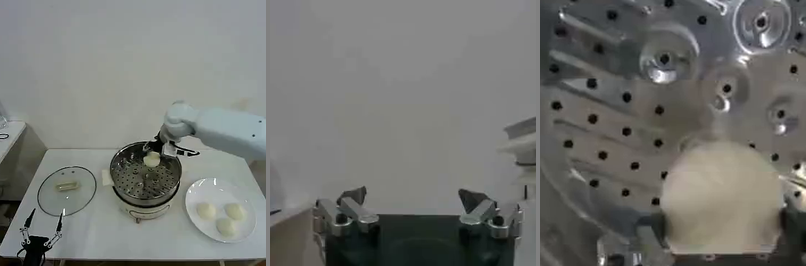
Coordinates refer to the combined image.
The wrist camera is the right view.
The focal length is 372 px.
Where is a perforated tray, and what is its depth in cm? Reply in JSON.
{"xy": [729, 88], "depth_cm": 26.9}
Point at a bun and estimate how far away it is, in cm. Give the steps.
Location: (721, 198)
Edge pixels: (660, 197), (783, 197)
Span in the image = 783 - 660 = 123 px
Physical span ≈ 7.2 cm
Depth = focal length · physical span / span in the image = 372 · 7.2 / 123 = 21.8 cm
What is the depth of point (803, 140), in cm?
30.0
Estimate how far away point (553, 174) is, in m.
0.253
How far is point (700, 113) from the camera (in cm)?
27.1
